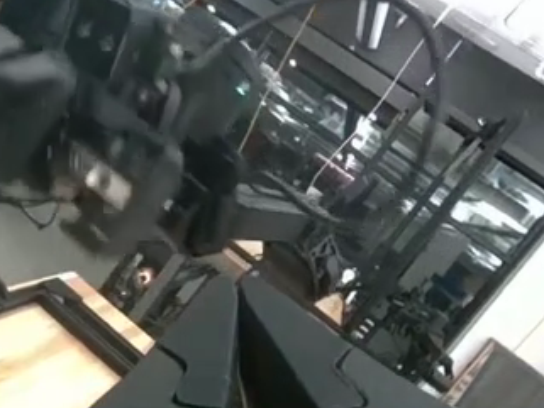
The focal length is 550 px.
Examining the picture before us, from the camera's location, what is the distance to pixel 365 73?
4636 mm

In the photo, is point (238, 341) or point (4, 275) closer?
point (238, 341)

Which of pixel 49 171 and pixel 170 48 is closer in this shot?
pixel 49 171

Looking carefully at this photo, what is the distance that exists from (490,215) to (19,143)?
5.020 meters

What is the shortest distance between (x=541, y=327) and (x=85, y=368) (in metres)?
4.777

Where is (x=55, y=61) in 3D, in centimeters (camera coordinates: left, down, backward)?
(10.1, -6.7, -24.4)

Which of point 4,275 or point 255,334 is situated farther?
point 4,275

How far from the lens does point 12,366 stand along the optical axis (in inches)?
25.90

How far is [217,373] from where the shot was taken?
67 millimetres

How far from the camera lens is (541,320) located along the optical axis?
4809 millimetres

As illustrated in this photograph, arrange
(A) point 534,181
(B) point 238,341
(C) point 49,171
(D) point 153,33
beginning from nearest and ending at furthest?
(B) point 238,341 → (C) point 49,171 → (D) point 153,33 → (A) point 534,181

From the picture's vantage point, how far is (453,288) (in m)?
4.909

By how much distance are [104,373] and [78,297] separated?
0.179m

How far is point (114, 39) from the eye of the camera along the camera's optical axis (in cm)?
26.1

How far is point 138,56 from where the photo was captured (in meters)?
0.267

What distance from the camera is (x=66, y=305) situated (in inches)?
34.02

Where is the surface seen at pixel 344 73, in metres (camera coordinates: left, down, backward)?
(-0.580, -1.077, -4.639)

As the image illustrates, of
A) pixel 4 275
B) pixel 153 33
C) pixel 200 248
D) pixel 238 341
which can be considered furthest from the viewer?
pixel 4 275

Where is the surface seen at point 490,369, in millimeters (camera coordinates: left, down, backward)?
(-1190, 919, -3227)

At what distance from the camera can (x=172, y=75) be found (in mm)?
286

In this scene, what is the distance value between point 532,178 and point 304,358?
5.225 m

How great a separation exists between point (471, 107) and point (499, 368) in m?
2.386

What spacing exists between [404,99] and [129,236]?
4626 mm
